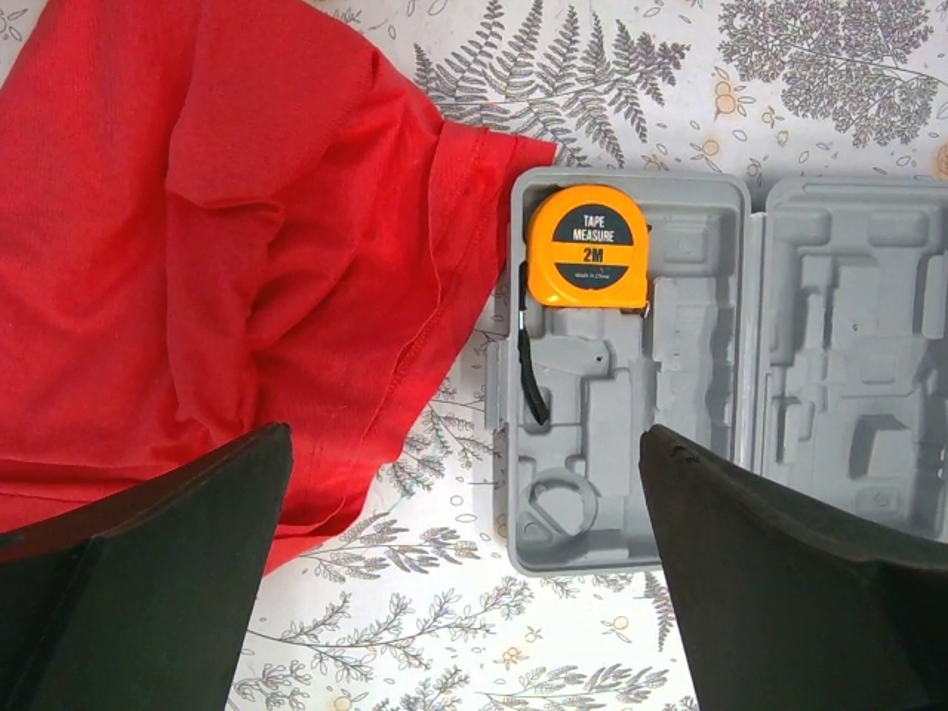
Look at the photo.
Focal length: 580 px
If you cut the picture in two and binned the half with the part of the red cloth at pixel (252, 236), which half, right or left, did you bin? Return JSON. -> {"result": "left"}
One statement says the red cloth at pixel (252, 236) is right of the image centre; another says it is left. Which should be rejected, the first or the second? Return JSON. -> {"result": "the first"}
